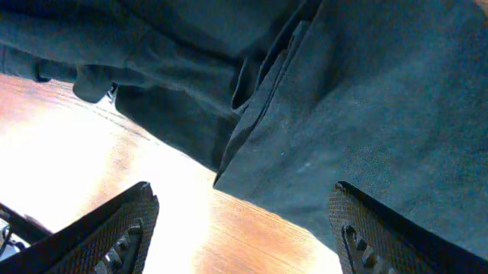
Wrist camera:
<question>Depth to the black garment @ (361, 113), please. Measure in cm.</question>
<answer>~11.7 centimeters</answer>
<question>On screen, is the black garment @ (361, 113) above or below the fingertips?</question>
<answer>Above</answer>
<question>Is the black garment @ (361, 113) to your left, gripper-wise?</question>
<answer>Nope</answer>
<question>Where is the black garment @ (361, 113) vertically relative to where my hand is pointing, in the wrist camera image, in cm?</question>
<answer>Up 3.2 centimeters</answer>
